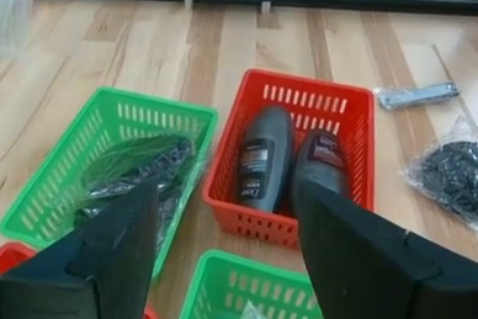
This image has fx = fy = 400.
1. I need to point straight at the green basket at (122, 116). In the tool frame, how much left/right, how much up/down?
3.1 inches to the left and 2.3 inches down
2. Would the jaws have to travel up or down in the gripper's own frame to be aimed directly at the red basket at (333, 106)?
down
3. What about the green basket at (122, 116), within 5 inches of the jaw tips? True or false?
false
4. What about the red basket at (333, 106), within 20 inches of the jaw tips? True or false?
true
